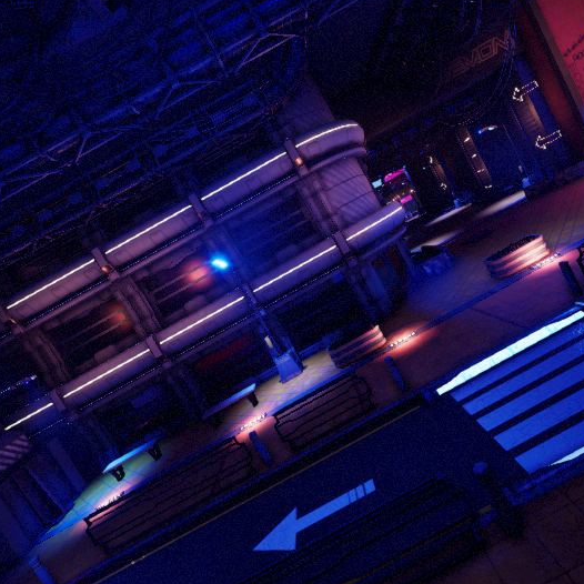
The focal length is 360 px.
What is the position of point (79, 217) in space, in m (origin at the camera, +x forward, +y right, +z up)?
(14.19, -8.20, 2.95)

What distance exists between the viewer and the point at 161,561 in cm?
941

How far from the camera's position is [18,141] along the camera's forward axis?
919 centimetres

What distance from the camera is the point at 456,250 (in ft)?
71.5

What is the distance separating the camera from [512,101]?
82.3 ft

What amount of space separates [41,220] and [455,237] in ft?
80.2

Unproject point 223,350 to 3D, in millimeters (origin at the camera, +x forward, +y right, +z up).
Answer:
(18056, -3326, -2840)

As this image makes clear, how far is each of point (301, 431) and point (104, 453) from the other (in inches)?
489

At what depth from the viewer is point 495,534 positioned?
16.7 feet

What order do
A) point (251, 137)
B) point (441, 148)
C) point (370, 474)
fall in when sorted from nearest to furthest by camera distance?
point (370, 474), point (251, 137), point (441, 148)

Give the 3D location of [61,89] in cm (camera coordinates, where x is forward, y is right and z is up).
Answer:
(877, -558, 496)

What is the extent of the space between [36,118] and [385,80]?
19.9m

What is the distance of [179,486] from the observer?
12.3m

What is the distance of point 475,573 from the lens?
15.8 feet

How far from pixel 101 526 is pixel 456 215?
3609cm

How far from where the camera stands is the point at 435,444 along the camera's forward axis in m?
7.68

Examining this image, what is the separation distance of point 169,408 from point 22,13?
15978 millimetres

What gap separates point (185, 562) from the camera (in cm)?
883

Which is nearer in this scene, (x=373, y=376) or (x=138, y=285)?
(x=373, y=376)

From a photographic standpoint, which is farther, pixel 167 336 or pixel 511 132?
pixel 511 132

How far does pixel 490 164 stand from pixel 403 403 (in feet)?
103

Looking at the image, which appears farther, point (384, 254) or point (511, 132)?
point (511, 132)

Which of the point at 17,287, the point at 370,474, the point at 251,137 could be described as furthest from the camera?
the point at 17,287
